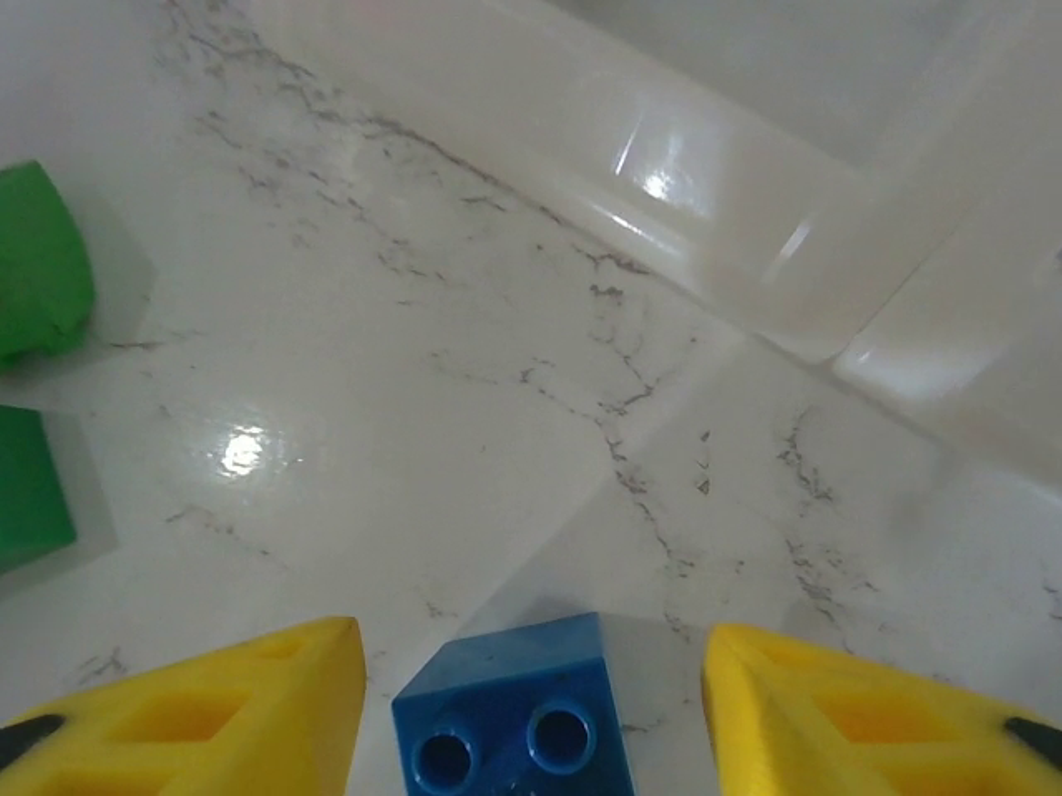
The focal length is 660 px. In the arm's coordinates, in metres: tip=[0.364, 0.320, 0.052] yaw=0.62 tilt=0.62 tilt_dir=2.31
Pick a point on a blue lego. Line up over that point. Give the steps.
Blue lego: pixel (506, 713)
Spot straight below the gripper: (535, 654)
Error right in the image ≈ -0.004 m
Error up in the image ≈ -0.007 m
Image right, in the arm's axes = (cos(yaw), sin(yaw)) = (cos(0.62), sin(0.62)) = (0.814, 0.581)
Image up, in the arm's axes = (-sin(yaw), cos(yaw)) = (-0.581, 0.814)
Move = error right × image right + error up × image up = -0.004 × (0.814, 0.581) + (-0.007) × (-0.581, 0.814) = (0.001, -0.008) m
Target = tip + move = (0.364, 0.320) + (0.001, -0.008) = (0.365, 0.312) m
Length of the move = √(0.001² + (-0.008)²) = 0.008 m
Lined up already (within 0.02 m)? 0.008 < 0.02, so yes
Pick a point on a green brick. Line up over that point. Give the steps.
Green brick: pixel (35, 518)
Spot straight below the gripper: (535, 654)
Error right in the image ≈ -0.104 m
Error up in the image ≈ 0.019 m
Image right, in the arm's axes = (cos(yaw), sin(yaw)) = (cos(0.62), sin(0.62)) = (0.814, 0.581)
Image up, in the arm's axes = (-sin(yaw), cos(yaw)) = (-0.581, 0.814)
Move = error right × image right + error up × image up = -0.104 × (0.814, 0.581) + 0.019 × (-0.581, 0.814) = (-0.096, -0.045) m
Target = tip + move = (0.364, 0.320) + (-0.096, -0.045) = (0.268, 0.275) m
Length of the move = √((-0.096)² + (-0.045)²) = 0.106 m
Lined up already (within 0.02 m)? 0.106 ≥ 0.02, so no
